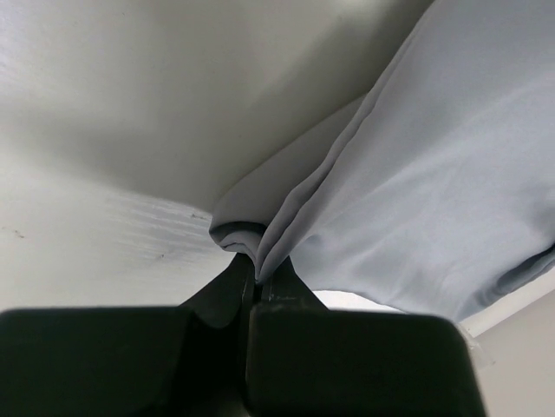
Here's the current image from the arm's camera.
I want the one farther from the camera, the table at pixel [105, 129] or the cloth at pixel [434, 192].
The farther one is the cloth.

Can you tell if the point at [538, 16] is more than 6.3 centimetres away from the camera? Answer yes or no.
Yes.

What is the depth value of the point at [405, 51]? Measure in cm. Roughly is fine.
Roughly 11 centimetres from the viewpoint.

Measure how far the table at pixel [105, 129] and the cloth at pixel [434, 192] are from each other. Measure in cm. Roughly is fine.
Roughly 17 centimetres in a straight line.

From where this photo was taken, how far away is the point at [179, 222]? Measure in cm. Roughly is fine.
14 centimetres or so.

